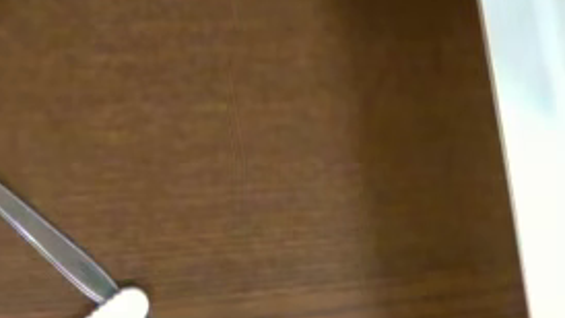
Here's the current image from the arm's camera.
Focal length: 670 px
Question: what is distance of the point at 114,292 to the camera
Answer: around 0.222 m

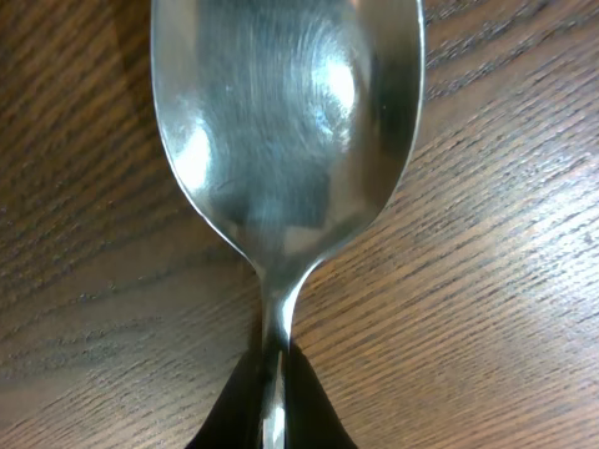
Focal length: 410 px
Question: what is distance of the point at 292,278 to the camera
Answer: around 0.085 m

